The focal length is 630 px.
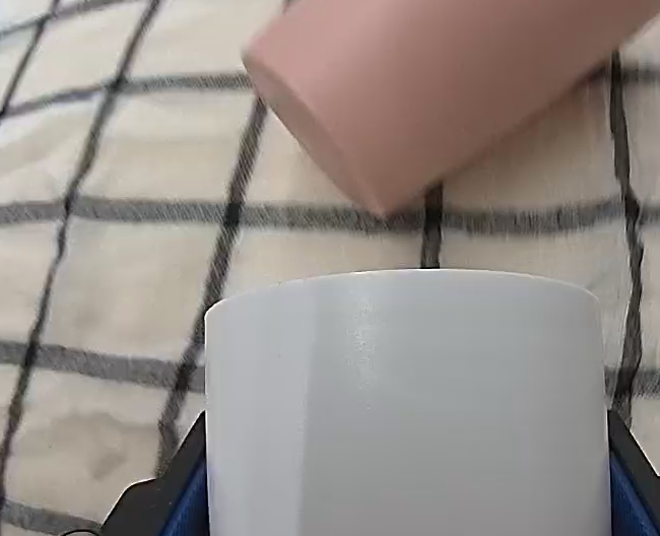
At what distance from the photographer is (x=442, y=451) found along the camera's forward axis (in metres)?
0.075

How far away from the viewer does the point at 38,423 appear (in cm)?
17.5

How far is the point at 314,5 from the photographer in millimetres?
141

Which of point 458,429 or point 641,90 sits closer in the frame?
point 458,429

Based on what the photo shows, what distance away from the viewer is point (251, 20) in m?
0.217

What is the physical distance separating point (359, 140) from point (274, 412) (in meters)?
0.073

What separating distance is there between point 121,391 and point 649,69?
0.193 metres

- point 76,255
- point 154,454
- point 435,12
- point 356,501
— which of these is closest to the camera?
point 356,501

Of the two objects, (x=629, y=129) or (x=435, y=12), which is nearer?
(x=435, y=12)

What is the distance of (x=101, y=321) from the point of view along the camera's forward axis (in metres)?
0.183

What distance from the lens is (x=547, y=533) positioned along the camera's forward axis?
2.96 inches

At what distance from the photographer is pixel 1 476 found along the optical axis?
172mm

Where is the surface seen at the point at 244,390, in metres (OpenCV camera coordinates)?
(-0.012, 0.017, 0.086)

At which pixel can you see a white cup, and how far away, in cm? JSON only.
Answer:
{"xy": [408, 499], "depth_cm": 7.4}

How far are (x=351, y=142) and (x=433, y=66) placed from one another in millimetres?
25

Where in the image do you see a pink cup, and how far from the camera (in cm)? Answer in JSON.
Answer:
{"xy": [461, 12], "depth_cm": 13.2}

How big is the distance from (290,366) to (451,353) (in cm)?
2.1

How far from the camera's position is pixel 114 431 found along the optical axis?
0.169 m

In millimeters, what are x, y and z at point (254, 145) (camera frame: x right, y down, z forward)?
(-24, -39, 196)
